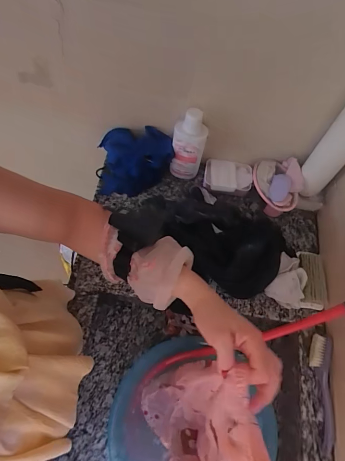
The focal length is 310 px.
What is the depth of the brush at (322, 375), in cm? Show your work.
Edges: (320, 335), (324, 458)
Real span across the line of sight: about 25.3 cm
Apparent span = sqrt((324 - 320)^2 + (458 - 335)^2) = 123 px
Distance from the camera = focal length * real span / apparent span = 310 * 25.3 / 123 = 63.8 cm
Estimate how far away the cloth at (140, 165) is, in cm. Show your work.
Edges: (98, 147), (172, 147)
Real span across the line of sight: about 19.7 cm
Apparent span = 172 - 98 = 74 px
Distance from the camera = focal length * real span / apparent span = 310 * 19.7 / 74 = 82.5 cm
